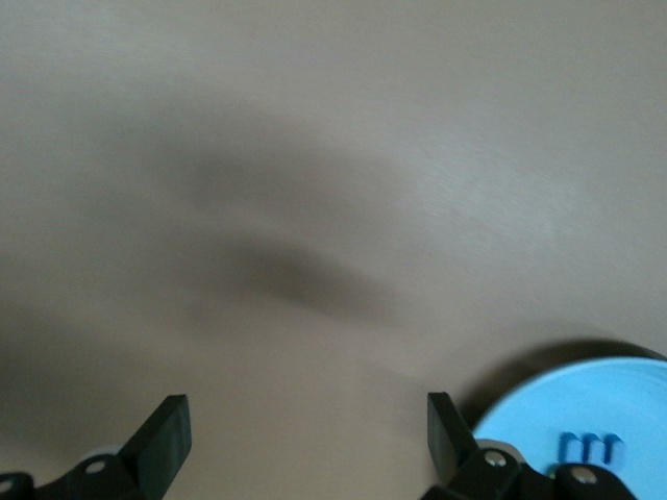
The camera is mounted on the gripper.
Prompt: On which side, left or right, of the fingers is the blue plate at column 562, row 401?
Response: Right.

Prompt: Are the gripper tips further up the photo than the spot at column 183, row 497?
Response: Yes.

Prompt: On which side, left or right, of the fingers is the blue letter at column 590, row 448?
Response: Right.

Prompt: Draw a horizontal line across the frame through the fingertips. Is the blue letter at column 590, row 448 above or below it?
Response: Below.

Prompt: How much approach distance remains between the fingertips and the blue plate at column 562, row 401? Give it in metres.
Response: 0.087 m.

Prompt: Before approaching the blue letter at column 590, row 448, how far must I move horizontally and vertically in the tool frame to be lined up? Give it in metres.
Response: Right by 0.176 m, down by 0.078 m.

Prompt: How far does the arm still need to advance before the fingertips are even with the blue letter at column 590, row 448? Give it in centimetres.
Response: 8.3 cm.

